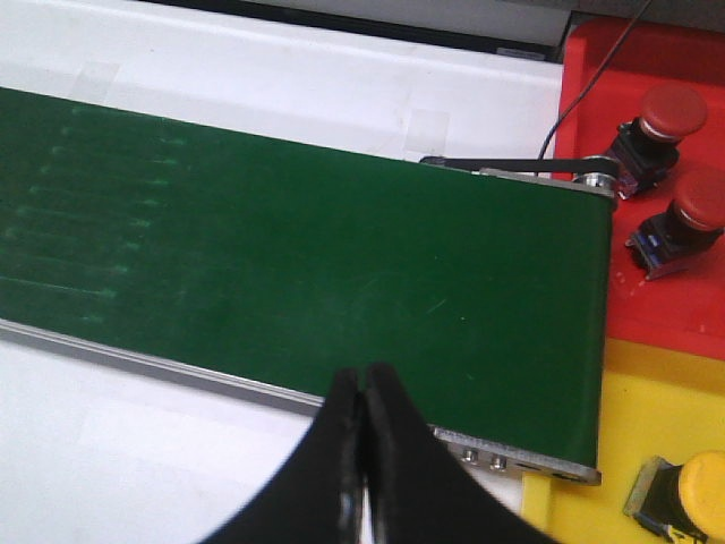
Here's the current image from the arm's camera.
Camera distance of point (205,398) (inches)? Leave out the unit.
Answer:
13.8
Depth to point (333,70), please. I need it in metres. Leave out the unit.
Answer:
0.461
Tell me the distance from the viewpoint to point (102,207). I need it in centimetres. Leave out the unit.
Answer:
33.0
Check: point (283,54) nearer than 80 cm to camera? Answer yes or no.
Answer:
Yes.
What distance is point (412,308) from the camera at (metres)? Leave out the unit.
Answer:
0.295
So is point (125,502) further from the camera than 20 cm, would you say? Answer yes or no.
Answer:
Yes.
